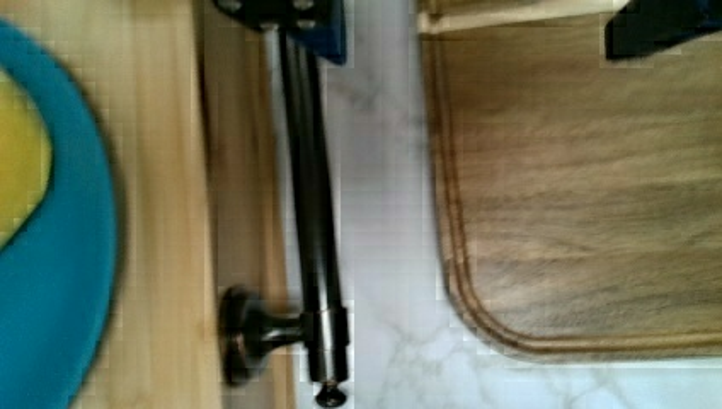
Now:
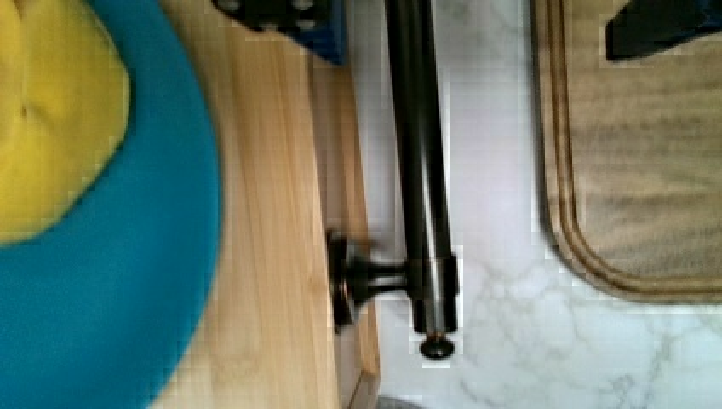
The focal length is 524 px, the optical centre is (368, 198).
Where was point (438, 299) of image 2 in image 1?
[329, 347]
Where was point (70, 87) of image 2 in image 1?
out of view
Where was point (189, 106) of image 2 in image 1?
[97, 170]
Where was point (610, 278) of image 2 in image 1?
[504, 338]
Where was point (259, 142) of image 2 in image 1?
[161, 202]
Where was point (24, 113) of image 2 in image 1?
out of view
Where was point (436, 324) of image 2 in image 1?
[327, 373]
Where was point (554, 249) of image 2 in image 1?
[457, 313]
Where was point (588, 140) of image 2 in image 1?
[476, 211]
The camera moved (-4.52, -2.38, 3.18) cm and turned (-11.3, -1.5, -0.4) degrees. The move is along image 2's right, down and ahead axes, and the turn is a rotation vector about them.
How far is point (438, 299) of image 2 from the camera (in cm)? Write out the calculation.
Same point in image 1: (329, 347)
Lens distortion: small
With the camera's turn undone = (329, 347) rotated by (11.3, 1.5, 0.4) degrees = (343, 240)
Parallax in x = 343 - 438 = -95 px
Pixels from centre = 343 - 368 = -25 px
Depth = (focal length · move right - pixels from centre · move ahead) / parallax = (524 · (-4.52) - (-25) · 3.18) / (-95) = (-2368.48 - (-79.5)) / (-95) = -2288.98 / (-95) = 24.1 cm
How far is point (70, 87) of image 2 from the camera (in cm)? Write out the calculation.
Same point in image 1: out of view, so can't triangulate
Estimated depth ≈ 17.4 cm
